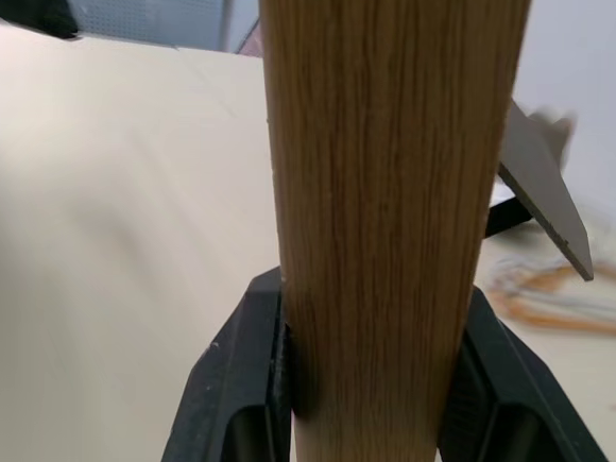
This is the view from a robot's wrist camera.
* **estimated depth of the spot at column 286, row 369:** 6.6 centimeters
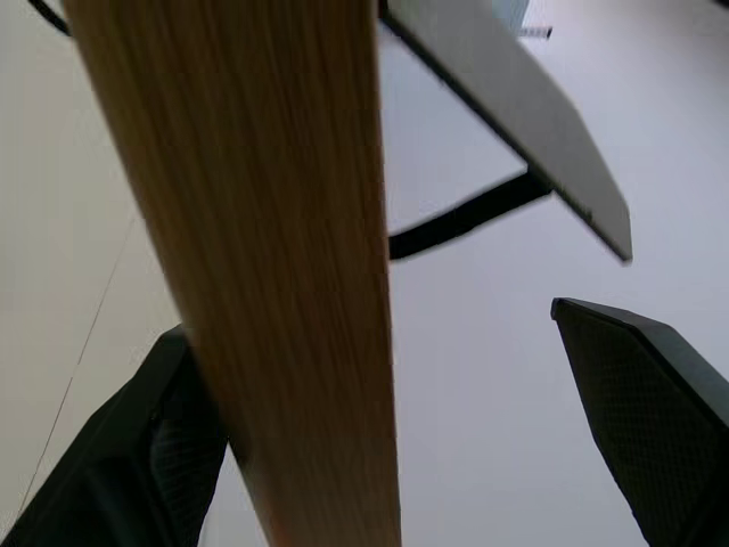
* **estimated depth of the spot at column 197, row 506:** 7.3 centimeters
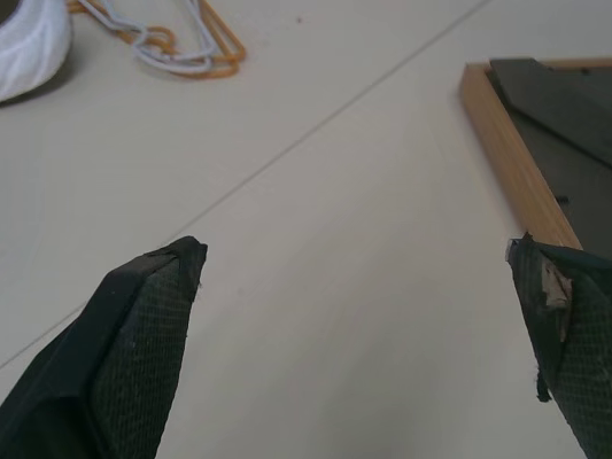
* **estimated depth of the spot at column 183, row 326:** 9.3 centimeters
